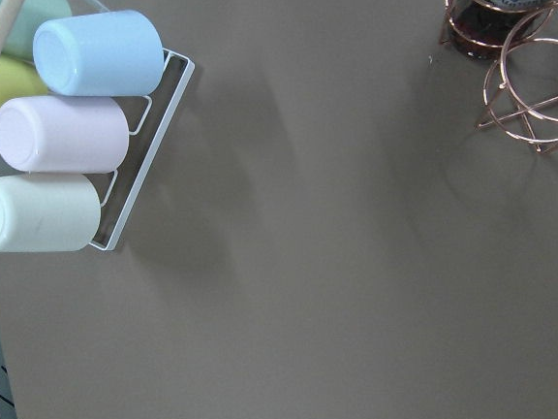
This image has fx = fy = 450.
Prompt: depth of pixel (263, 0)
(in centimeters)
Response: 48.1 centimetres

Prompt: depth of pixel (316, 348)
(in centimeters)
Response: 43.6 centimetres

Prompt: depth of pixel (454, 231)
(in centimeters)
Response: 41.6 centimetres

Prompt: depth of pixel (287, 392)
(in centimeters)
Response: 43.9 centimetres

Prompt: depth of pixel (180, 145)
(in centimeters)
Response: 48.9 centimetres

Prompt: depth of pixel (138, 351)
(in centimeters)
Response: 47.9 centimetres

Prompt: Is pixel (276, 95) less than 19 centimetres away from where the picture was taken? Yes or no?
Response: no

